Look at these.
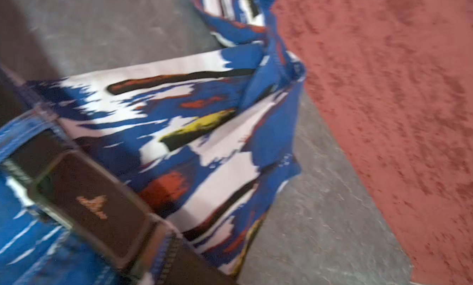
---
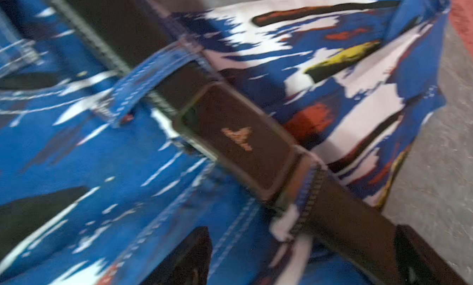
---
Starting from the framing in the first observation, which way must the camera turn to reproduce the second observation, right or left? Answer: Left.
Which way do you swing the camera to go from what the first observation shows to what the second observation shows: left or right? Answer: Left.
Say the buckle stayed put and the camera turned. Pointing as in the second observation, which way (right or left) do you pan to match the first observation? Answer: Right.
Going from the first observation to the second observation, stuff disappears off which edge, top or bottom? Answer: Top.
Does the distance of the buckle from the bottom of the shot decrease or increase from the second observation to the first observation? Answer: Decrease.
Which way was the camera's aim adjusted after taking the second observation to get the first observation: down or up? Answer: Up.
